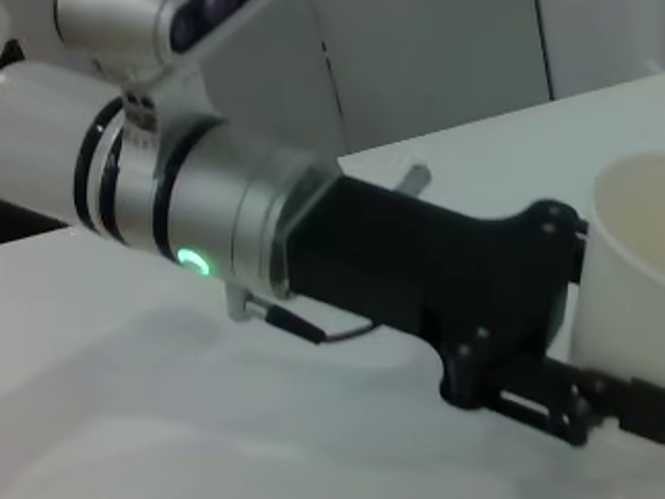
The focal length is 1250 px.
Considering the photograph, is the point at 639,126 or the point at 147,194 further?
the point at 639,126

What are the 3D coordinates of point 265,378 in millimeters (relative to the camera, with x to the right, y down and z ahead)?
(-30, 59, 578)

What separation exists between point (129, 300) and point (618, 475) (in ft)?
1.022

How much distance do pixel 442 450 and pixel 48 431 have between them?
188 mm

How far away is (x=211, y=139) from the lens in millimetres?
429

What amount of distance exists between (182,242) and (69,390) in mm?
204

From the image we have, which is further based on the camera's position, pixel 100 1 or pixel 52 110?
pixel 52 110

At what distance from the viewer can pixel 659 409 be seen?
0.384m

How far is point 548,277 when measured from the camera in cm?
39.5

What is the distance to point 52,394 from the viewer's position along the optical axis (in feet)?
1.998

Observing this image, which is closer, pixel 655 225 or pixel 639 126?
pixel 655 225

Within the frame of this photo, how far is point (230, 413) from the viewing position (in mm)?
560

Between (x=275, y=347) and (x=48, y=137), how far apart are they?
19.3 centimetres

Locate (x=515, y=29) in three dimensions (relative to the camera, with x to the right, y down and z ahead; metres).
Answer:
(0.248, -0.300, 1.689)

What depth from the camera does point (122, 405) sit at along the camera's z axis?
585mm

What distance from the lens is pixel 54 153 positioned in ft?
1.446

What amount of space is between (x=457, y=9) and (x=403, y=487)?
1.268 meters

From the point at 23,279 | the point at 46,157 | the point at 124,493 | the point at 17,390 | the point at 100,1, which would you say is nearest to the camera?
the point at 100,1

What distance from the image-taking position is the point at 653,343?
377mm

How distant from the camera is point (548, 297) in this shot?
1.291 ft

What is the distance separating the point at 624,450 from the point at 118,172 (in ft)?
0.704

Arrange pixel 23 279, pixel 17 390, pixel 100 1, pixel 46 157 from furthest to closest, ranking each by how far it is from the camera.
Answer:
pixel 23 279, pixel 17 390, pixel 46 157, pixel 100 1

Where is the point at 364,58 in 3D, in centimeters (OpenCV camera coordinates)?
(4.4, -25.9, 170.3)
